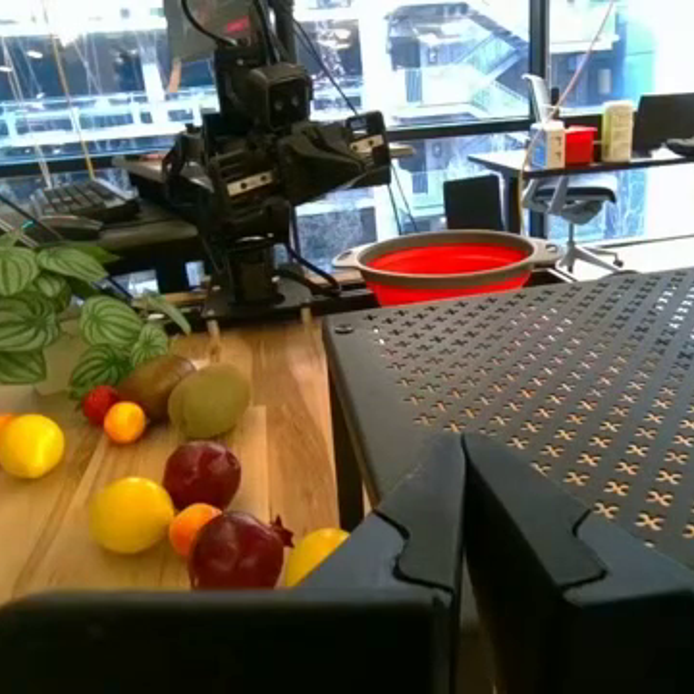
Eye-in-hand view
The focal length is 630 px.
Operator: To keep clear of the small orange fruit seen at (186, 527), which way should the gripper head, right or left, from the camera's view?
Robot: right
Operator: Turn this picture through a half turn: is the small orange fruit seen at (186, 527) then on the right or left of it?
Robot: right
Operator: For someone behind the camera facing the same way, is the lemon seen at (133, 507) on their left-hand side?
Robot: yes
